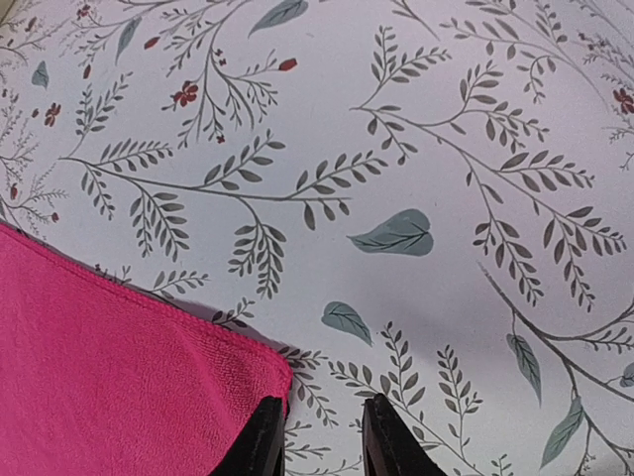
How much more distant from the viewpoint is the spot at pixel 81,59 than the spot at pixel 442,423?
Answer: 35 millimetres
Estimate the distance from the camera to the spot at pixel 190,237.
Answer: 141 millimetres
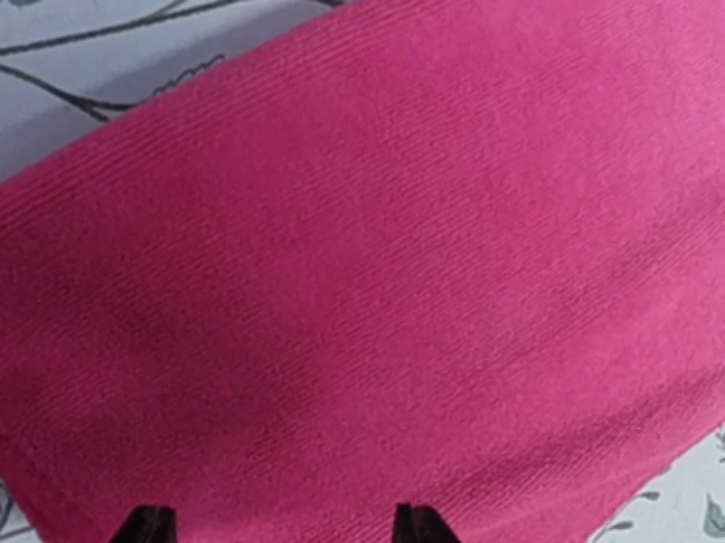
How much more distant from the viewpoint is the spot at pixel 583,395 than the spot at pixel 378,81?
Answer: 28 millimetres
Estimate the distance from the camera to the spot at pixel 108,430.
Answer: 118 millimetres
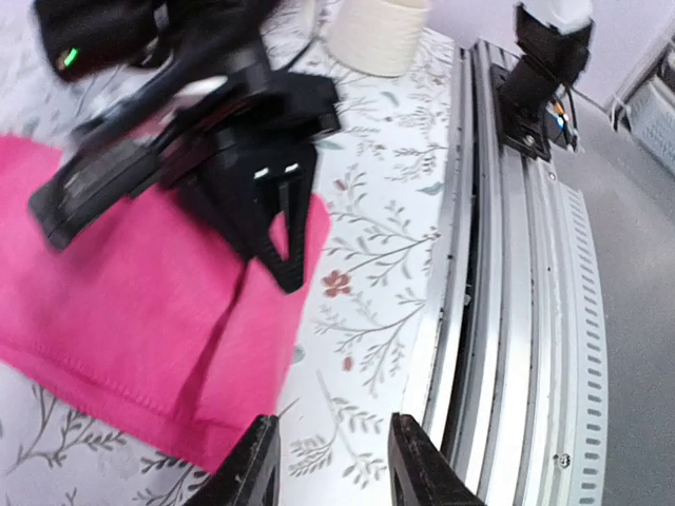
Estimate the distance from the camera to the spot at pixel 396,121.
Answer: 316 millimetres
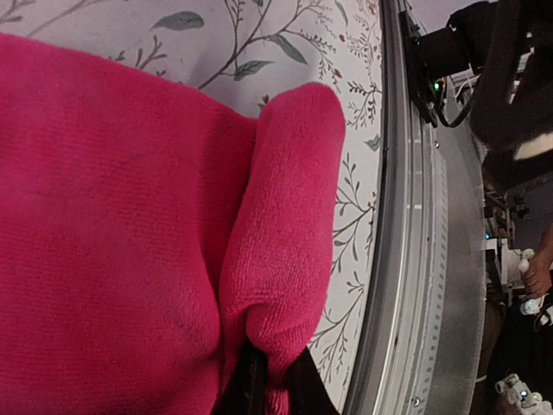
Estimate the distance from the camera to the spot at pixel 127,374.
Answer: 62 millimetres
